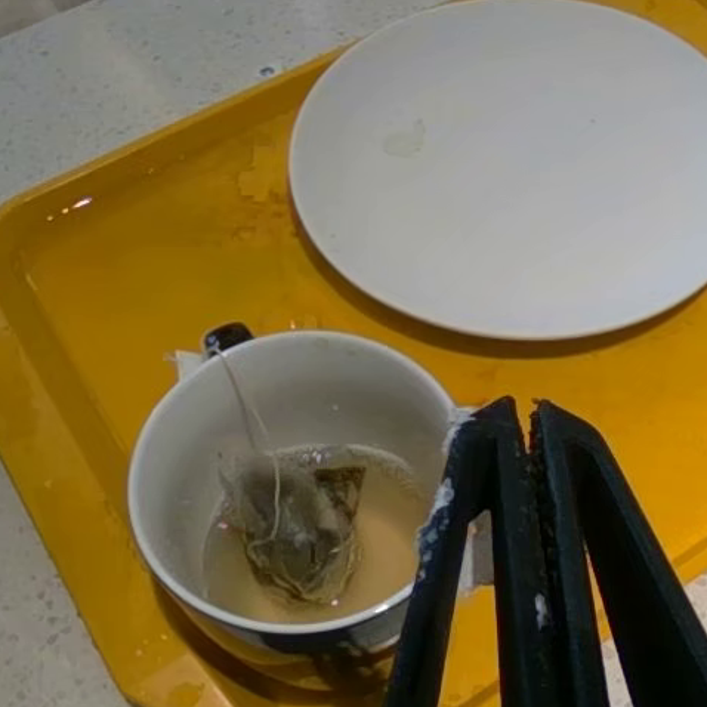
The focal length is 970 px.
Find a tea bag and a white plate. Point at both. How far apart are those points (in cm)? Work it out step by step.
Tea bag: pixel (293, 491), depth ≈ 30.5 cm
White plate: pixel (530, 151), depth ≈ 43.4 cm
Gap across the image ≈ 17.4 cm
Depth gap = 43.4 - 30.5 = 12.9 cm
Straight-line distance = sqrt(gap across the image^2 + depth gap^2) = sqrt(17.4^2 + 12.9^2) = 21.7 cm
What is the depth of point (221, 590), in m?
0.30
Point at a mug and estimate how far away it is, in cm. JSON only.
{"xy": [339, 391], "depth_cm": 28.7}
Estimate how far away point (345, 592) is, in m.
0.31
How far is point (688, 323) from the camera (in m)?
0.40
